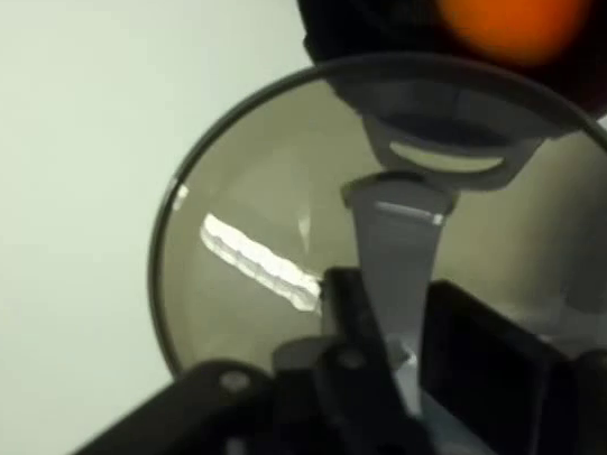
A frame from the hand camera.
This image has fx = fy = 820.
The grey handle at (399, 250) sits 18.2 centimeters from the camera.
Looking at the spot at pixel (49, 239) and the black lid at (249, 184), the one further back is the spot at pixel (49, 239).
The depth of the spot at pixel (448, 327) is 15.2 centimeters.
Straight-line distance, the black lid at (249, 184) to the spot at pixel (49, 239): 22.6 centimeters.
